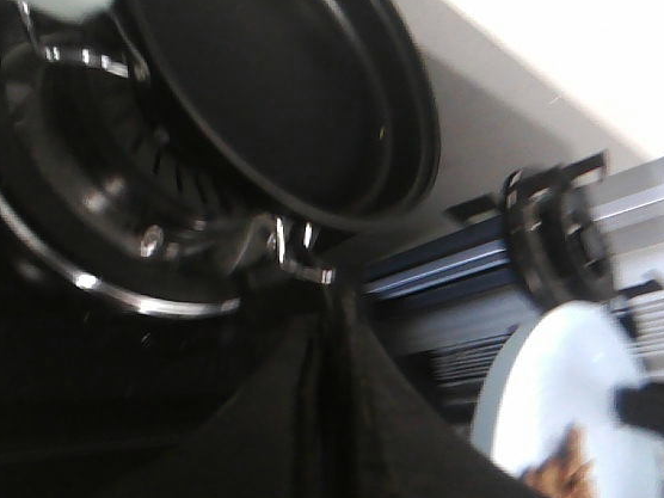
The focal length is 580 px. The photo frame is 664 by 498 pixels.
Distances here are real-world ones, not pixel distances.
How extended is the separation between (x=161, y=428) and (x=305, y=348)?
0.151 meters

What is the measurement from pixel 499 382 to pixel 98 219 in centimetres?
19.4

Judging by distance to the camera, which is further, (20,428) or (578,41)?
(578,41)

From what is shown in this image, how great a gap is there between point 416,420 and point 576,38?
0.758 meters

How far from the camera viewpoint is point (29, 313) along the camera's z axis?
211 mm

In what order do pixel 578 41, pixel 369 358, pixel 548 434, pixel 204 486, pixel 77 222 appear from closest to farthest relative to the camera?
1. pixel 204 486
2. pixel 369 358
3. pixel 77 222
4. pixel 548 434
5. pixel 578 41

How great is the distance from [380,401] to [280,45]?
0.727 ft

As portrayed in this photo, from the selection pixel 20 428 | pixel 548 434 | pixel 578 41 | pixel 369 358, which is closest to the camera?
pixel 369 358

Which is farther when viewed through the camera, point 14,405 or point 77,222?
point 77,222

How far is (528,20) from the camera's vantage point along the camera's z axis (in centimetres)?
67.5

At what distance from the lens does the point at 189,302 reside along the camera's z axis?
9.87 inches

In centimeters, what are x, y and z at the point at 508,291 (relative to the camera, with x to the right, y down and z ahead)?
(13.8, 3.4, 46.1)

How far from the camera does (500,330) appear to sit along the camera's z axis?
0.431m

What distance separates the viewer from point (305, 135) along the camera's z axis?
0.259m

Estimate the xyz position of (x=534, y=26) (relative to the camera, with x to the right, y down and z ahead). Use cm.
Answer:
(23.9, -26.2, 68.6)

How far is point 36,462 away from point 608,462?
32.0 cm

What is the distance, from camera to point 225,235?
0.265 metres

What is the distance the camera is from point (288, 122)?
0.255 meters

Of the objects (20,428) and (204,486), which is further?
(20,428)

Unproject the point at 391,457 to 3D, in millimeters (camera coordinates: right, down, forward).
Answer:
(7, 24, 69)

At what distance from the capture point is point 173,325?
25.0 centimetres

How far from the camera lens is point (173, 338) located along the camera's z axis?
0.248m

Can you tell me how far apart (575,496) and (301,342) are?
27.5cm
